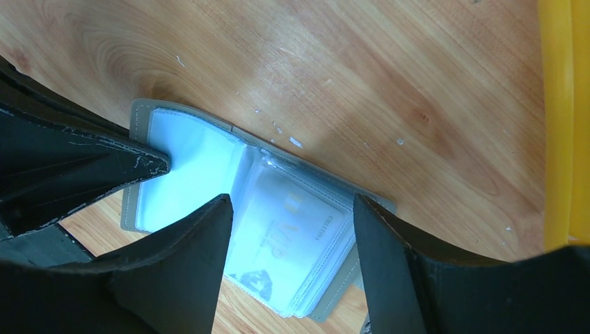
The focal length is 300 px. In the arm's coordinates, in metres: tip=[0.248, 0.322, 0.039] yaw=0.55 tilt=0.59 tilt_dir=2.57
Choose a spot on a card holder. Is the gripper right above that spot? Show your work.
Card holder: at (244, 156)
Where the gripper would land: (289, 189)
Gap right in the picture ≈ -0.029 m
Gap up in the picture ≈ 0.014 m
Picture right, in the arm's axes = (cos(yaw), sin(yaw)) = (cos(0.55), sin(0.55)) = (0.853, 0.523)
Picture up, in the arm's axes = (-sin(yaw), cos(yaw)) = (-0.523, 0.853)
Move = gap right × picture right + gap up × picture up = -0.029 × (0.853, 0.523) + 0.014 × (-0.523, 0.853) = (-0.032, -0.003) m
Target = tip + move = (0.248, 0.322) + (-0.032, -0.003) = (0.216, 0.319) m
Length of the move = √((-0.032)² + (-0.003)²) = 0.032 m
Lined up (within 0.02 m)? 0.032 ≥ 0.02, so no
